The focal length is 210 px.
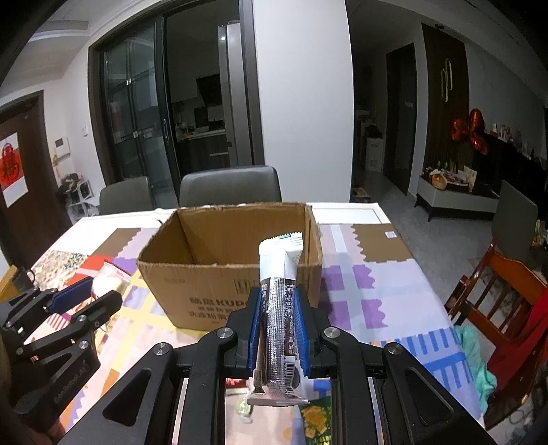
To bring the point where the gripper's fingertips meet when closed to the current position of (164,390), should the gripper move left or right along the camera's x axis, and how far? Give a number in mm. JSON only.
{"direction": "left", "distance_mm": 35}

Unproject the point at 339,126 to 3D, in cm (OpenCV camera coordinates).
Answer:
(39.8, -69.9, 118.7)

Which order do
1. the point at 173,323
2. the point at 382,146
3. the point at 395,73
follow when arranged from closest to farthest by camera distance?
the point at 173,323
the point at 395,73
the point at 382,146

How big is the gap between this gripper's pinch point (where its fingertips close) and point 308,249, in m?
0.207

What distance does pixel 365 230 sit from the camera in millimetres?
526

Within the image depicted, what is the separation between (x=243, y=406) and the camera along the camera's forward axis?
0.205 meters

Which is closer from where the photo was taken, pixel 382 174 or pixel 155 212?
pixel 155 212

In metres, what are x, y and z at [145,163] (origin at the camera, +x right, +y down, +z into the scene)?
(-1.166, -0.643, 1.524)

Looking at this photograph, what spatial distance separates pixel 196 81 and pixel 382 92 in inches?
121.61

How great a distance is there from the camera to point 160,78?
3.532 feet

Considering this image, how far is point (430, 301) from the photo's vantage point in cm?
31.1

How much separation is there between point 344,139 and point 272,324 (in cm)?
138.9

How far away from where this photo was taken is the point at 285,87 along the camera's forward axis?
3.512 ft

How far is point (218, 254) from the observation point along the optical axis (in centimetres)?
39.5

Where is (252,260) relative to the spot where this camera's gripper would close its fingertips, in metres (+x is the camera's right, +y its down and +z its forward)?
(-0.048, 0.011, 0.269)

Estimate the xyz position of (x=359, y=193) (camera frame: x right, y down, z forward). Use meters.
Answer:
(0.791, -0.408, 1.908)

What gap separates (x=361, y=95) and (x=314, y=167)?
2900 mm

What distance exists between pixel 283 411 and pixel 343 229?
0.449 m

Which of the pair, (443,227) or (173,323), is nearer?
(173,323)

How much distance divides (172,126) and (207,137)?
6.311ft

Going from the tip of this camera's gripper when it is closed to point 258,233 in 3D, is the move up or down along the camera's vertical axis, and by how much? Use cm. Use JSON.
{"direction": "up", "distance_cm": 4.0}

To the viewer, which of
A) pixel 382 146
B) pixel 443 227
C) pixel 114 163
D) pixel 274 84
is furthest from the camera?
pixel 382 146

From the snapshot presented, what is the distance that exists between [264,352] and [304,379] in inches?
7.96

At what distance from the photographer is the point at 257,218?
349mm

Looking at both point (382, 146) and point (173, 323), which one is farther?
point (382, 146)

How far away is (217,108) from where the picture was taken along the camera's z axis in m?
3.097

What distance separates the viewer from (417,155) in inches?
79.64
